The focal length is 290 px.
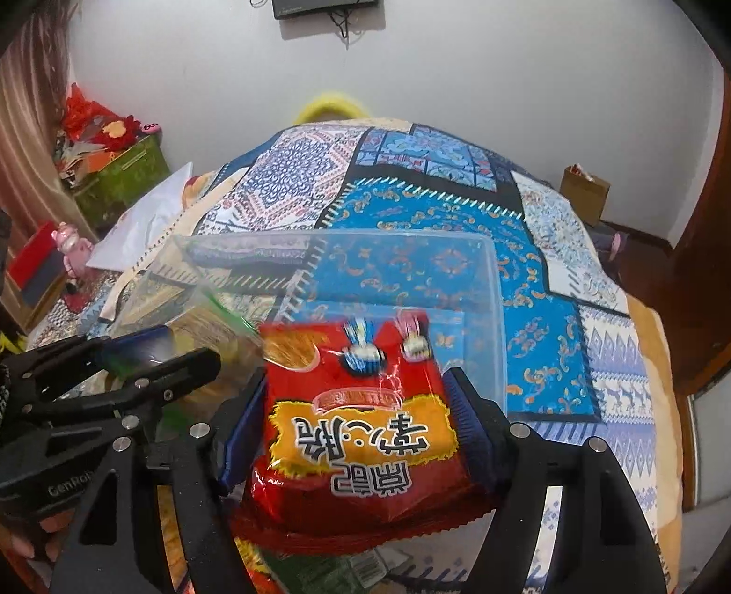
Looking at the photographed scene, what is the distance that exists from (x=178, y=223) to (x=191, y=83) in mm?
1177

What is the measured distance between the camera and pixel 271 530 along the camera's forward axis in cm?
6.5

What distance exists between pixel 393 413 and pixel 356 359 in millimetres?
25

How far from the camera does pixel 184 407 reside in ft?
0.421

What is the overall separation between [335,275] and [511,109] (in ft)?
3.856

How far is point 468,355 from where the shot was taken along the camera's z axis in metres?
0.187

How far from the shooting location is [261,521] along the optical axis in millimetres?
66

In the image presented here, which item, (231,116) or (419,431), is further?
(231,116)

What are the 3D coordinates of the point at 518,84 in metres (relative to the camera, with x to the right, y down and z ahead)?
(0.616, -0.850, 0.799)

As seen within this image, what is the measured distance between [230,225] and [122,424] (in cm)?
30.6

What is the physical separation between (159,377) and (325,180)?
30.5 centimetres

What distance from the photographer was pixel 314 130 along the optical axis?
0.409 metres

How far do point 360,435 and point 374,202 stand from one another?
26.9 cm

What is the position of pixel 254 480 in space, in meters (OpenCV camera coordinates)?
(-0.033, 0.055, 0.070)

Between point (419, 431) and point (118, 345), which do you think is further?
point (118, 345)

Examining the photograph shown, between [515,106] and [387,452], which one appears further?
[515,106]

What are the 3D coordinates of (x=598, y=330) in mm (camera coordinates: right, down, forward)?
(210, 29, 197)

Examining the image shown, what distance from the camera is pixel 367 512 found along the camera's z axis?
0.069m

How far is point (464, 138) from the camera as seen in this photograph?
41.34 inches

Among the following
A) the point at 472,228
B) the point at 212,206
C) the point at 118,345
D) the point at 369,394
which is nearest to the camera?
the point at 369,394

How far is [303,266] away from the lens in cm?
26.6

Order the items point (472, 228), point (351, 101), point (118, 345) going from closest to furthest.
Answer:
point (118, 345)
point (472, 228)
point (351, 101)

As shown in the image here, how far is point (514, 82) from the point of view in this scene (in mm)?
797
